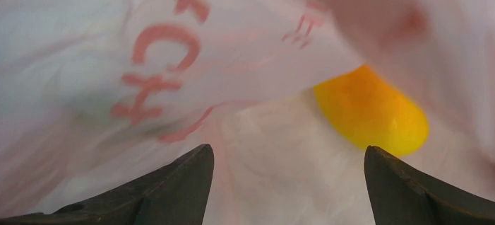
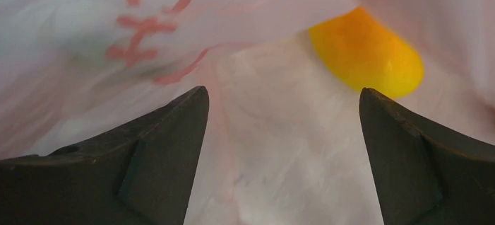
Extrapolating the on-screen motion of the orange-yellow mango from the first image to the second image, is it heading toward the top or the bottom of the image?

The top

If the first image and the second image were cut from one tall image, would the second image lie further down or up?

Down

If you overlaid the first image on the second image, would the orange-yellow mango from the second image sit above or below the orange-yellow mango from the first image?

Above

